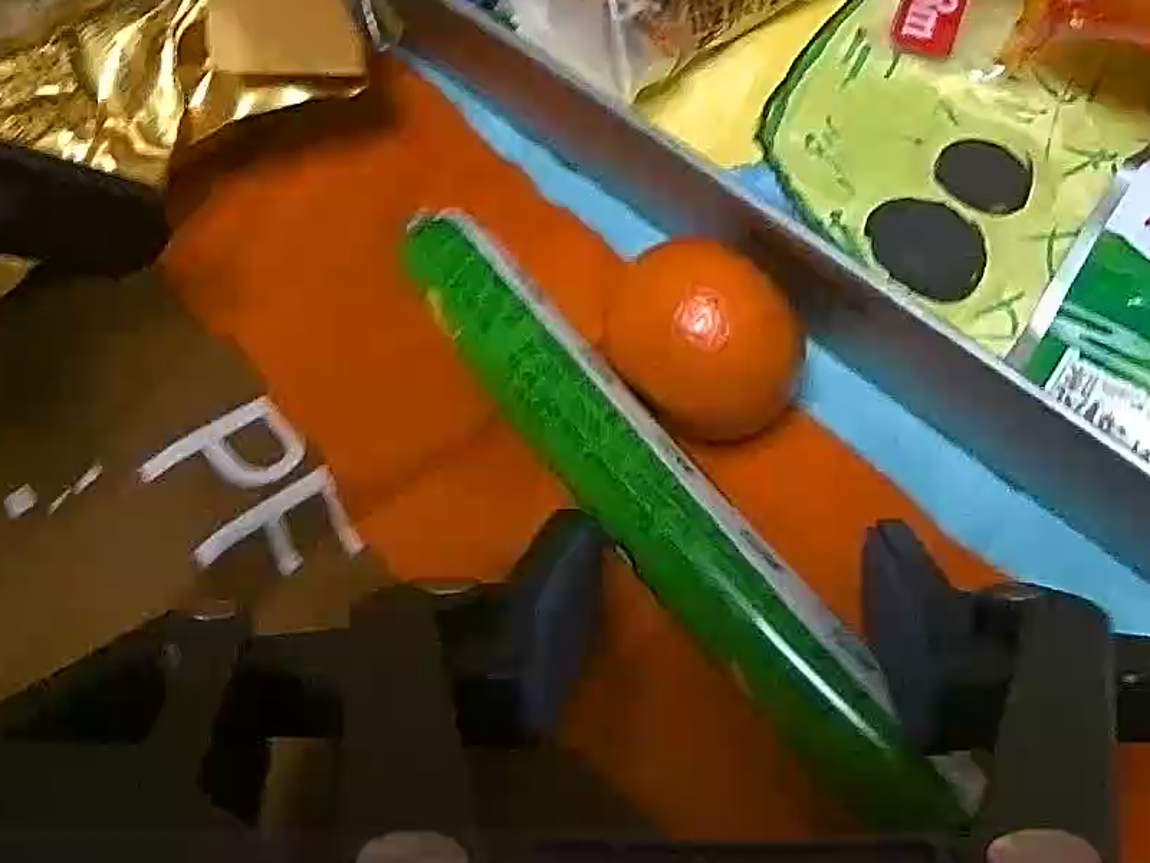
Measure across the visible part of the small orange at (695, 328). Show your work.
Physical size ≈ 3.6 cm
Edge pixels: (630, 263), (785, 419)
Size in pixels = √((785 - 630)² + (419 - 263)²) = 220 px
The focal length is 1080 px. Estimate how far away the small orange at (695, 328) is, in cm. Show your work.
Depth = focal length · physical size / size in pixels = 1080 · 3.6 / 220 = 17.7 cm
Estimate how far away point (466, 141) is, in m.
0.215
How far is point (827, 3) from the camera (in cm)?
24.2
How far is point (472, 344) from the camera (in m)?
0.174
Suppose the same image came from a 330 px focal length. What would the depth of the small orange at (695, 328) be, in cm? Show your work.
Depth = focal length · physical size / size in pixels = 330 · 3.6 / 220 = 5.4 cm
